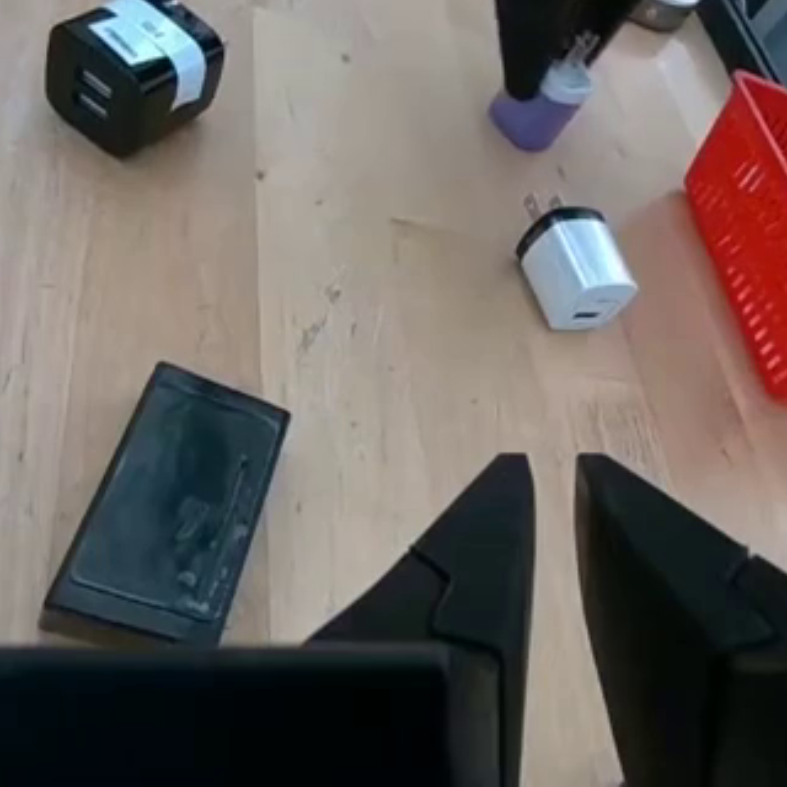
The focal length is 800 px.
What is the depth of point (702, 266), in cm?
35.8
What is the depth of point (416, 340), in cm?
25.3
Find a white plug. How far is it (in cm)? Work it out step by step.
Pixel: (571, 259)
Edge pixels: (547, 210), (601, 323)
Size in pixels = √((601 − 547)² + (323 − 210)²) = 125 px
Physical size ≈ 4.5 cm
Depth = focal length × physical size ÷ size in pixels = 800 × 4.5 ÷ 125 = 28.8 cm
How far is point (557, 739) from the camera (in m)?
0.201
